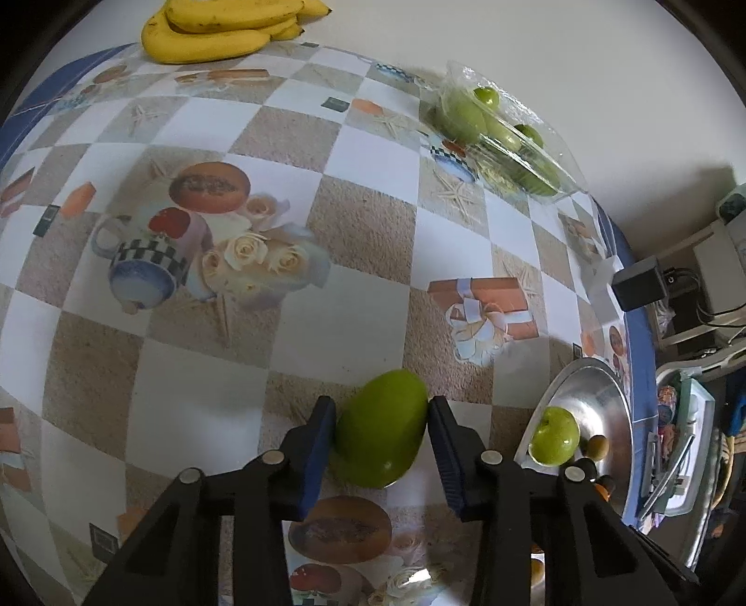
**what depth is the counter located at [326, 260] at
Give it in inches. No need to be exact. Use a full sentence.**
Relative to the camera, the counter located at [326, 260] sits at a depth of 6 in.

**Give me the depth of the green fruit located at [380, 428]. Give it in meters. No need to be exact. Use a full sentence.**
The green fruit located at [380, 428] sits 0.11 m from the camera.

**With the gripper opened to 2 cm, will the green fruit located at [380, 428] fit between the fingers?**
no

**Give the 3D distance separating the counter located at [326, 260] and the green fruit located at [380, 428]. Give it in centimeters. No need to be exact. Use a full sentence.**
A string stretched from the counter located at [326, 260] to the green fruit located at [380, 428] would measure 9 cm.

